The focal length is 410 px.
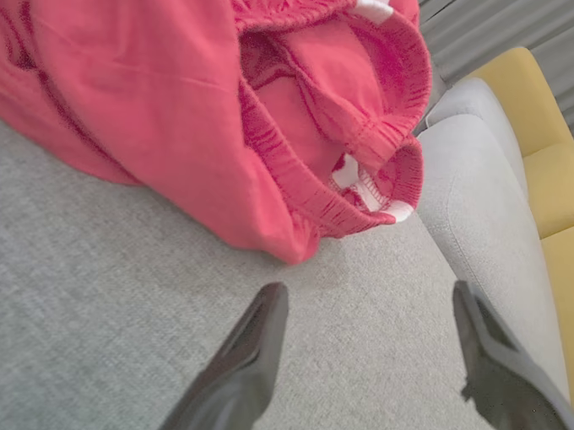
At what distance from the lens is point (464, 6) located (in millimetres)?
3133

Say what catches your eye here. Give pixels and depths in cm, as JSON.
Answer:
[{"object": "garment", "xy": [181, 83], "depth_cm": 13.8}]

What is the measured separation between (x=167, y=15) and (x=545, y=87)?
9.996 ft

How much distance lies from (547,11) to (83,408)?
3770 millimetres

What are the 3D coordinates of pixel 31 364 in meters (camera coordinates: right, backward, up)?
(-0.067, -0.118, -0.040)

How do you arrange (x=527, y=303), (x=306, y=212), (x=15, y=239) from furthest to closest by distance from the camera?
(x=527, y=303) > (x=306, y=212) > (x=15, y=239)

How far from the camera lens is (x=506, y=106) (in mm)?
2598

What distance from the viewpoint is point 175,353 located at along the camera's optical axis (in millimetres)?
144

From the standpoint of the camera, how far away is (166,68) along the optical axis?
0.139m

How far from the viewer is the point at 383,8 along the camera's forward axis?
0.185 m

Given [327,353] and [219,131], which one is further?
[327,353]

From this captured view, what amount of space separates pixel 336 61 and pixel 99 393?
14.8 centimetres

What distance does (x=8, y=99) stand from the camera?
0.460 ft

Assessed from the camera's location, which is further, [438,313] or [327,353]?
[438,313]

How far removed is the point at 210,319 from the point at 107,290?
3.6 centimetres

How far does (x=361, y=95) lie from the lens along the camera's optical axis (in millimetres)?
184

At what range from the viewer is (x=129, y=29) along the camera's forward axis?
14.0 centimetres

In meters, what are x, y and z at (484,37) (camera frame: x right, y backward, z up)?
(1.535, -3.144, 1.397)
